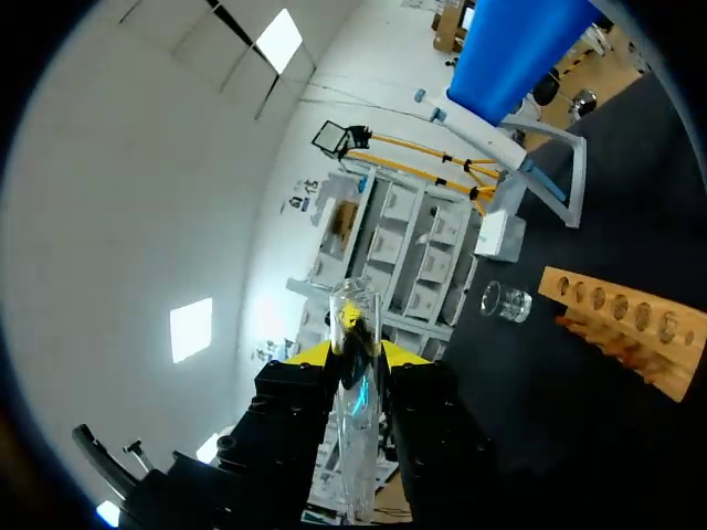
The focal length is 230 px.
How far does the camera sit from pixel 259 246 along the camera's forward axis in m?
2.591

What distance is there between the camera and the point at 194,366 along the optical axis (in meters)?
1.985

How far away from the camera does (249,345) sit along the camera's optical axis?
2.725 metres

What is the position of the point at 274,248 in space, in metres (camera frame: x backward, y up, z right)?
(-2.555, 0.101, -0.956)

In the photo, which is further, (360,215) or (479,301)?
(360,215)

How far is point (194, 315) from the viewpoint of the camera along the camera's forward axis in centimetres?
185.4

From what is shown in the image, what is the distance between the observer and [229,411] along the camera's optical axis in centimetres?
280.1

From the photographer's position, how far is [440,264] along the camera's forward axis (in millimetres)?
1751

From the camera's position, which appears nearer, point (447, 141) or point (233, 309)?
point (447, 141)

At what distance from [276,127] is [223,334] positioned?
101.09 inches

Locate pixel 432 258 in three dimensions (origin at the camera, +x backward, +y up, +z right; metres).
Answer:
(-1.741, -0.008, 0.574)

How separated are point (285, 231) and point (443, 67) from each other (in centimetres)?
285.1

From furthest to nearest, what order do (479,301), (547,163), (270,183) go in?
(270,183) > (479,301) > (547,163)

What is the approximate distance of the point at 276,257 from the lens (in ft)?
8.391

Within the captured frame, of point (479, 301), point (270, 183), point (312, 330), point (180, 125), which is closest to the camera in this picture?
point (479, 301)

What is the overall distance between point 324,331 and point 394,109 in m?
2.415

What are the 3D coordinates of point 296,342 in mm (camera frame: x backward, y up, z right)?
(-2045, -801, -579)

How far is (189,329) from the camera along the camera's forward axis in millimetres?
1793

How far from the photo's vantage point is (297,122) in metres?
2.410

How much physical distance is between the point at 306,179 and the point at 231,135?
989 millimetres

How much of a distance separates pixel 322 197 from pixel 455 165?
1.448 metres

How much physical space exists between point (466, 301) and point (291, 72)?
284.1 centimetres

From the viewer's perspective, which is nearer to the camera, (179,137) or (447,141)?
(179,137)
